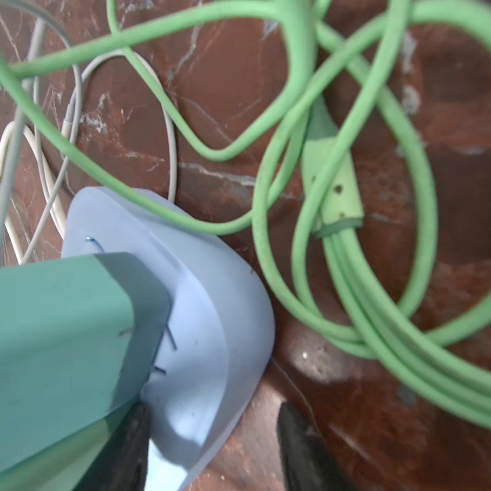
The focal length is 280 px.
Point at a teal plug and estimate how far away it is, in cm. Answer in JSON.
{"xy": [51, 330], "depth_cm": 5.9}
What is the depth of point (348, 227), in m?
0.067
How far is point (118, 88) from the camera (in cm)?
14.4
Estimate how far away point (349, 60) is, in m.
0.064
